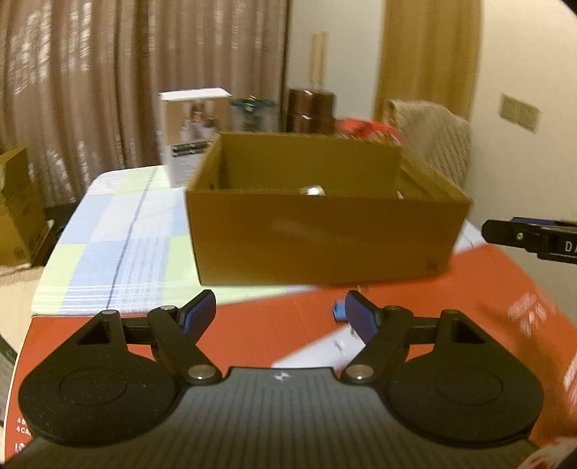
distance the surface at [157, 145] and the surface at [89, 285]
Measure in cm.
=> 120.1
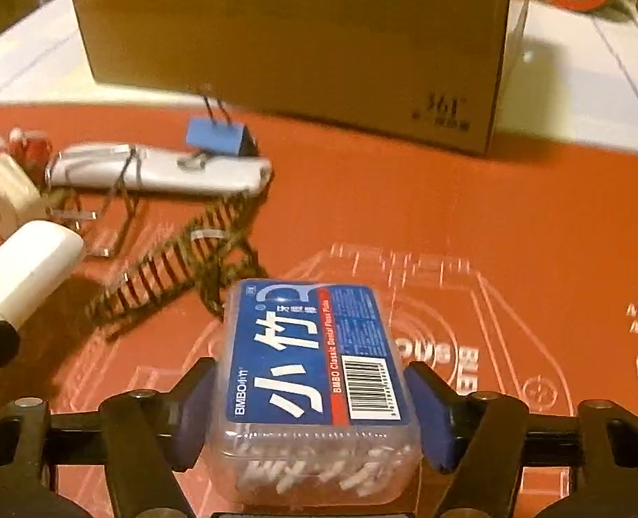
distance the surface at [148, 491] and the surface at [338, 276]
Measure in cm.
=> 18.8
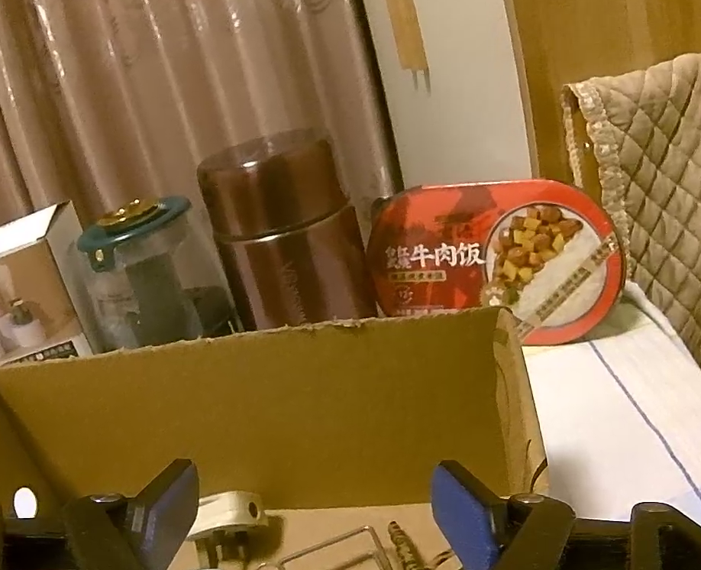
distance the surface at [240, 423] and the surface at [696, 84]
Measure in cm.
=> 52.2
